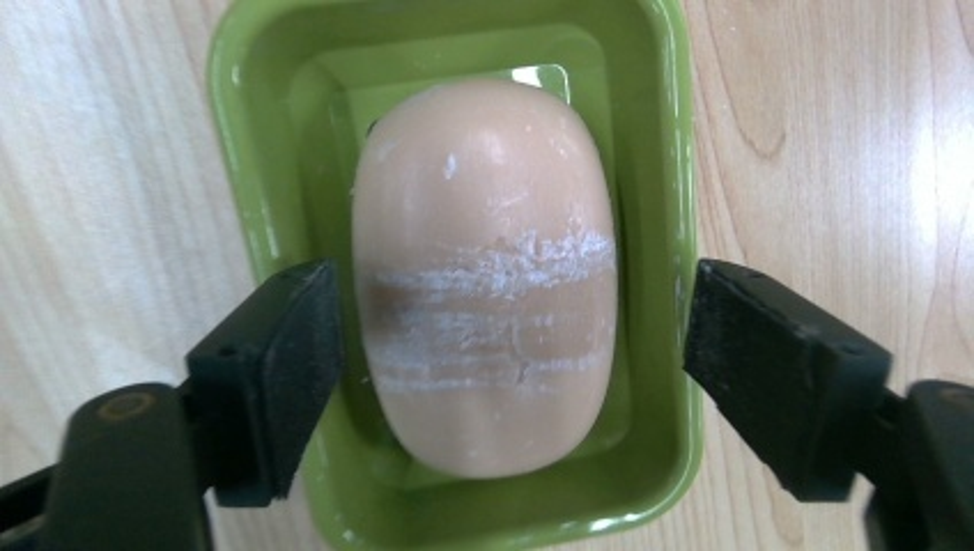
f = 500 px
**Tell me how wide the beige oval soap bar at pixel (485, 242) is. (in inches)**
2.1in.

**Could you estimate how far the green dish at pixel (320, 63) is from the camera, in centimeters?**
11.9cm.

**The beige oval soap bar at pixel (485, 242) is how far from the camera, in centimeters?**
9.7cm.

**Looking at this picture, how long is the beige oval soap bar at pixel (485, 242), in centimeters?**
8.2cm.

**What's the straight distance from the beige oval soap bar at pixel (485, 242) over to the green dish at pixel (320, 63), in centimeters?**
6.3cm.

